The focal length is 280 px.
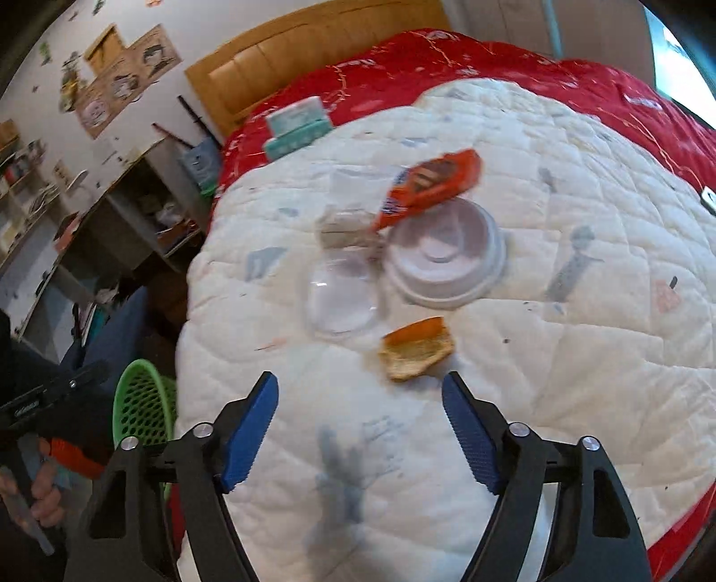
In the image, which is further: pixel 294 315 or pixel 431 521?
pixel 294 315

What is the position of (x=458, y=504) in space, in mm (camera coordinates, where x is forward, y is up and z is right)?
(100, -95, 48)

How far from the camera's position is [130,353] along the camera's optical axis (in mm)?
495

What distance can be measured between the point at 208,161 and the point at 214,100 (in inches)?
16.00

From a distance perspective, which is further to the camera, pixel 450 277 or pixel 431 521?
pixel 450 277

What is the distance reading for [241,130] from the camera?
119.0 centimetres

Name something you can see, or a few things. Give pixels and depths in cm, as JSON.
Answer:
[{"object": "peel scrap", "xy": [416, 349], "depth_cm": 15.4}]

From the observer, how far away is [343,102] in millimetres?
692

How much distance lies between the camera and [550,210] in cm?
19.0

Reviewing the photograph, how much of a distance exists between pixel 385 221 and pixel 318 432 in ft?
0.481

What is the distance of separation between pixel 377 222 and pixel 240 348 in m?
0.144

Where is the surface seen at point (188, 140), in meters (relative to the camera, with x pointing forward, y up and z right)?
(1.335, 1.093, -1.123)

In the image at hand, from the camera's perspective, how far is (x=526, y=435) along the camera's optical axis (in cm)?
6.5

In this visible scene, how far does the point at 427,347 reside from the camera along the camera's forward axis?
0.152 meters

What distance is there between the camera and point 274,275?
24.6cm

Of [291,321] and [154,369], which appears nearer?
[291,321]

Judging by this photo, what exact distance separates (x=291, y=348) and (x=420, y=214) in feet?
0.444

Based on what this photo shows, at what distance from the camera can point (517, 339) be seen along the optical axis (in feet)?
0.470
